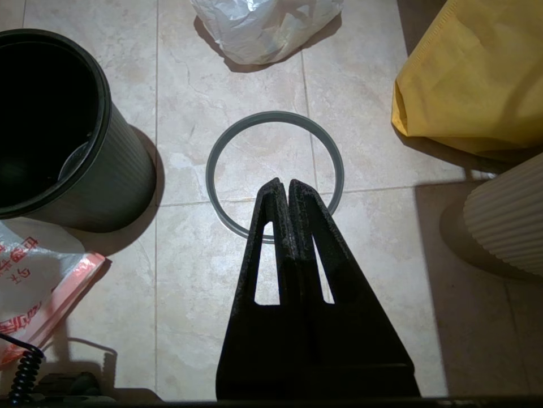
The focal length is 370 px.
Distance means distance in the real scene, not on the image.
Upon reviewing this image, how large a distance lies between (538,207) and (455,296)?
26.2cm

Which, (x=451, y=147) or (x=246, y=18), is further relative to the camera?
(x=451, y=147)

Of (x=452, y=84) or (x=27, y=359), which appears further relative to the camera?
(x=452, y=84)

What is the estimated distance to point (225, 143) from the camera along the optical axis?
0.71 meters

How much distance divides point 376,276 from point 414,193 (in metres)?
0.17

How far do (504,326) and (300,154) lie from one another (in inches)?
18.17

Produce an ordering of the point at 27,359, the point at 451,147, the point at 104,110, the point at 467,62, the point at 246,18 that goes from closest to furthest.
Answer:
the point at 27,359 → the point at 104,110 → the point at 467,62 → the point at 246,18 → the point at 451,147

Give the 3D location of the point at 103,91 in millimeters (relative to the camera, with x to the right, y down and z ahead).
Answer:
(-214, -142, 453)

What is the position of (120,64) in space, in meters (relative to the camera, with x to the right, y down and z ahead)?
(-0.319, -0.293, 0.753)

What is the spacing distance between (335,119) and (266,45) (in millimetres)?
191

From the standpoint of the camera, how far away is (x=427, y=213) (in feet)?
2.21

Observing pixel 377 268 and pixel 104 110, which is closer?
pixel 104 110

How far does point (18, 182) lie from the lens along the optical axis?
58.1cm

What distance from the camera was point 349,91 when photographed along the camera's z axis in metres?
0.73

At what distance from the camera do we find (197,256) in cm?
66.2

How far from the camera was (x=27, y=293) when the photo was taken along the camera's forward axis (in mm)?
611

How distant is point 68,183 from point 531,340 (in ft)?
2.46

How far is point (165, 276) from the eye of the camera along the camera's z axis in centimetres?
65.4

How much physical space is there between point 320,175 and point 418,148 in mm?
192

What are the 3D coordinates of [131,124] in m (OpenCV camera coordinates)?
(-0.284, -0.161, 0.726)

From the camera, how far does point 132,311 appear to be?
63.9 cm

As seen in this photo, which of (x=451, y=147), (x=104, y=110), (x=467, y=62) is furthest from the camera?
(x=451, y=147)

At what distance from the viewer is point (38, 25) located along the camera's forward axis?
77.8cm
